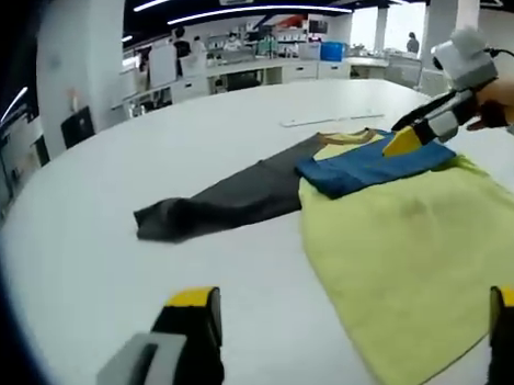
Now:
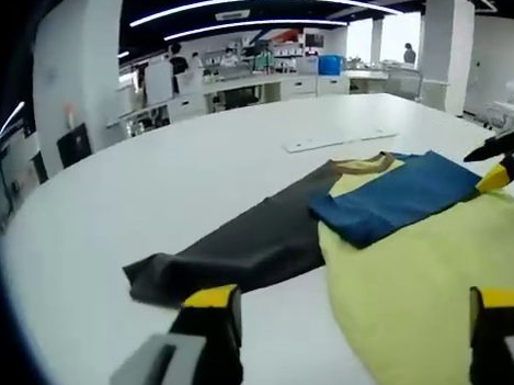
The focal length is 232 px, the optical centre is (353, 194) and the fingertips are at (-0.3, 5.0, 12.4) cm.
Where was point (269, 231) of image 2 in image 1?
[258, 184]
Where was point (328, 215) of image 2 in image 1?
[309, 172]
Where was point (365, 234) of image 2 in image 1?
[338, 187]
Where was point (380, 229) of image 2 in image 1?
[351, 185]
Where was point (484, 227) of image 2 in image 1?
[453, 195]
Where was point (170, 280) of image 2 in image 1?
[174, 218]
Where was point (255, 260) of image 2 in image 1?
[245, 204]
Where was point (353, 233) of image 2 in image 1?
[328, 186]
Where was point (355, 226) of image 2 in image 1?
[331, 181]
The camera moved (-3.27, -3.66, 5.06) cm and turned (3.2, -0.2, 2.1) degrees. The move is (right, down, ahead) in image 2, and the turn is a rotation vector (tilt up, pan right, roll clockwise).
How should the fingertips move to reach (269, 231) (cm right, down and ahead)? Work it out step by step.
In image 1: (258, 184)
Lens distortion: too large to triangulate
Depth by eye ~ 26.9 cm
Right of the camera ~ -10.3 cm
Down from the camera ~ 4.7 cm
Offset = (right, down, depth) - fingertips = (-10.3, 4.7, 26.9) - (-0.3, 5.0, 12.4) = (-10.0, -0.3, 14.5) cm
Is that point where the fingertips would close? no
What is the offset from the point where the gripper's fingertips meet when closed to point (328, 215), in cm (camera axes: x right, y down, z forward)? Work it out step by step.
In image 1: (309, 172)
Lens distortion: small
Without the rotation = (309, 172) rotated by (-3.2, 0.2, -2.1) degrees = (309, 187)
Disparity in y = 187 - 215 = -28 px
Pixels from centre = 187 - 194 = -7 px
Depth = (focal length * move down - pixels from centre * move ahead) / disparity = (232 * (-3.66) - (-7) * 5.06) / (-28) = (-849.12 - (-35.42)) / (-28) = -813.7 / (-28) = 29.1 cm
Right of the camera = (x - centre x) * depth / focal length = (328 - 353) * 29.1 / 232 = -3.1 cm
Down from the camera = (y - centre y) * depth / focal length = (215 - 194) * 29.1 / 232 = 2.6 cm
Offset = (right, down, depth) - fingertips = (-3.1, 2.6, 29.1) - (-0.3, 5.0, 12.4) = (-2.8, -2.4, 16.7) cm
Is that point where the fingertips would close? no
